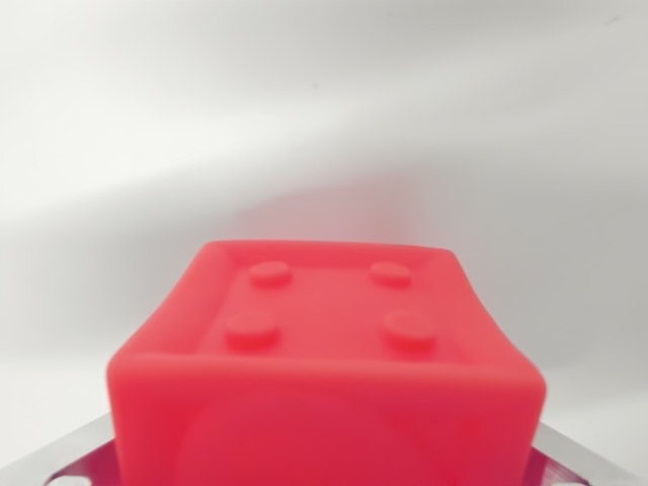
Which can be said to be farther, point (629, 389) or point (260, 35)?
point (629, 389)

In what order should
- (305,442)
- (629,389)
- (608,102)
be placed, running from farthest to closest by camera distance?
1. (629,389)
2. (608,102)
3. (305,442)

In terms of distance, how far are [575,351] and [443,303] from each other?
3.02 inches

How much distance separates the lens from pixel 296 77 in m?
0.12

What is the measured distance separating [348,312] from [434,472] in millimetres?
26

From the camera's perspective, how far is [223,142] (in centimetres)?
12.6

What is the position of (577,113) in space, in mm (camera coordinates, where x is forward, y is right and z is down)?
(124, 59, -31)

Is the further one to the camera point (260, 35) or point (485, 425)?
point (260, 35)

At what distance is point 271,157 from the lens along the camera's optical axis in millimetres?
127

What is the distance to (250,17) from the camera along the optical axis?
0.386 feet

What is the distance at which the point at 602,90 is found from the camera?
0.402 ft

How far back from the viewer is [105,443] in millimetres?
83

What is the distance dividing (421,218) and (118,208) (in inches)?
3.05

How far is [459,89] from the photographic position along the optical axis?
4.82 inches

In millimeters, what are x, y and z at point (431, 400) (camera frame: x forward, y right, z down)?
(68, 13, 21)

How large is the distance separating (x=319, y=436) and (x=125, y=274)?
0.09 metres

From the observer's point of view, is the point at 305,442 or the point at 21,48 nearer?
the point at 305,442

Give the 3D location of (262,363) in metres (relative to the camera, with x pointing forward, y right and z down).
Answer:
(0.067, -0.009, 0.016)

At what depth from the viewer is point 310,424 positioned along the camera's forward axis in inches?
2.70

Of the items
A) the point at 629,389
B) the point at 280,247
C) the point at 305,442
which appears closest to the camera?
the point at 305,442

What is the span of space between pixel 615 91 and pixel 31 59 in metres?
0.14

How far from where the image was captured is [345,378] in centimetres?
6.7

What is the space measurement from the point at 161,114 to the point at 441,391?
0.09m
